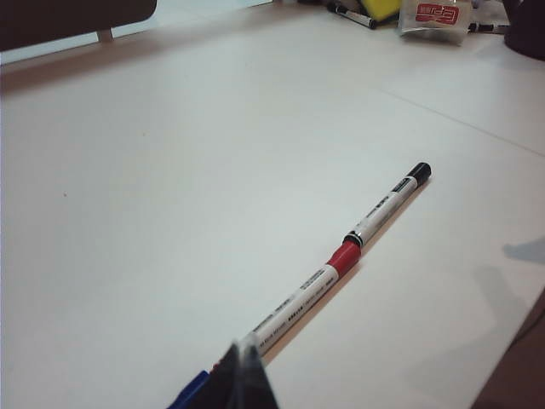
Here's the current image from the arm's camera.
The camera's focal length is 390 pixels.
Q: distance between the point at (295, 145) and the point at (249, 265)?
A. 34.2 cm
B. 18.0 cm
B

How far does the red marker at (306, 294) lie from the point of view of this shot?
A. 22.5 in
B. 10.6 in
B

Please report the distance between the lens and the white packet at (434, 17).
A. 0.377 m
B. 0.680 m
B

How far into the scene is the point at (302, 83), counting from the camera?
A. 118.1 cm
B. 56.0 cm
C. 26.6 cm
B

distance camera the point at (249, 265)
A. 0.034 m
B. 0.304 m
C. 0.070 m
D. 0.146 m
B

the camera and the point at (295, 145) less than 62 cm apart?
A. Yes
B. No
A

